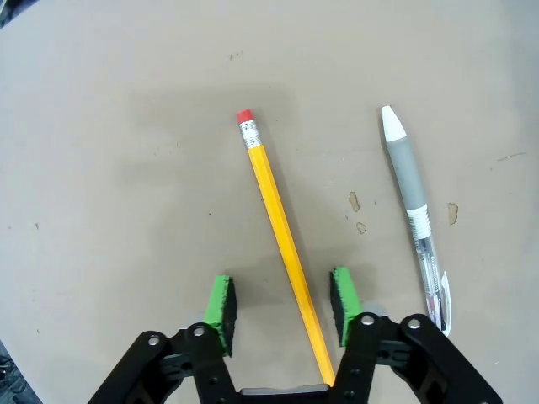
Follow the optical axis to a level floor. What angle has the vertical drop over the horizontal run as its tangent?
78°
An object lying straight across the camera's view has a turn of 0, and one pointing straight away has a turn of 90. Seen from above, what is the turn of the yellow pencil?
72°
